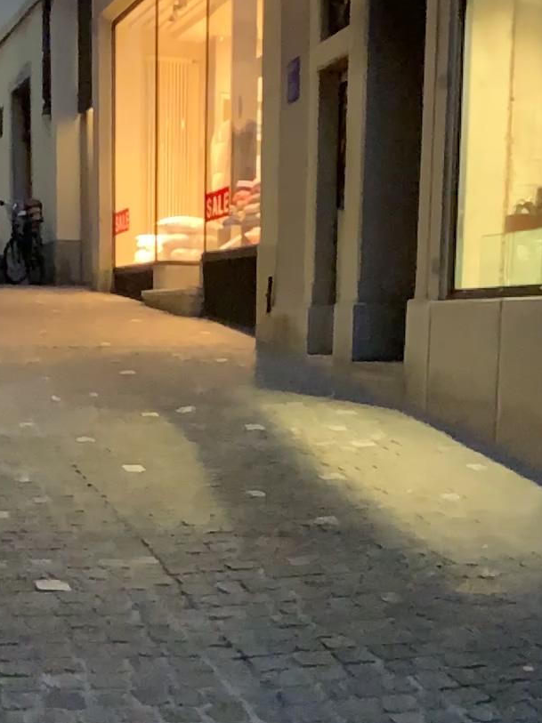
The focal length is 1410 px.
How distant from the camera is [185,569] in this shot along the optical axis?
4453 millimetres

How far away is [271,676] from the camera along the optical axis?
3561 millimetres

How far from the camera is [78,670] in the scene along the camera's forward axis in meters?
3.48

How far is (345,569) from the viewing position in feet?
14.8

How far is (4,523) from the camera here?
4.87m
